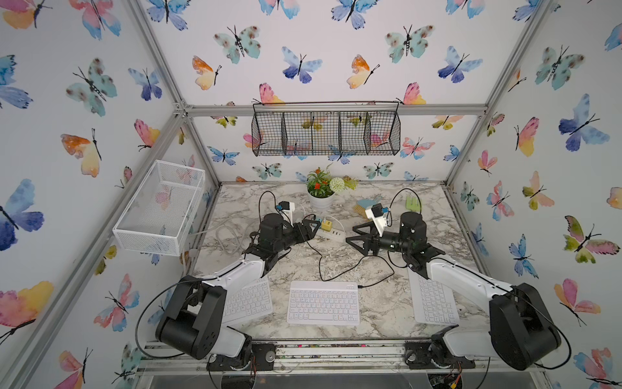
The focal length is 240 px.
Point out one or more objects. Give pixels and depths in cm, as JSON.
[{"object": "potted artificial plant", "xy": [321, 189], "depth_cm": 100.6}]
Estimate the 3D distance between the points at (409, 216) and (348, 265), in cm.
37.0
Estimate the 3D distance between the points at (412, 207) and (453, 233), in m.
0.20
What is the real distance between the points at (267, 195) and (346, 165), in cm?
41.4
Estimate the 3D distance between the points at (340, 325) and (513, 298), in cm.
51.5
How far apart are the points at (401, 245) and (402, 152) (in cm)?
60.6
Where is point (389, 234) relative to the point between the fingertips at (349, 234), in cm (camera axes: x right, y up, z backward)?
11.1, 0.6, 6.2
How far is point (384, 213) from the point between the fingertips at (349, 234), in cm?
13.6
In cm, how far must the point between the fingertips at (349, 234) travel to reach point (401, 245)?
16.9
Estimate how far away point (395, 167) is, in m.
1.21
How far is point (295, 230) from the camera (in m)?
0.78
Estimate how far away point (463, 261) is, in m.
0.96
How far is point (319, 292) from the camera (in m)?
0.88
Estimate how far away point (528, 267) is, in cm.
79.2
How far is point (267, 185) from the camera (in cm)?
123.4
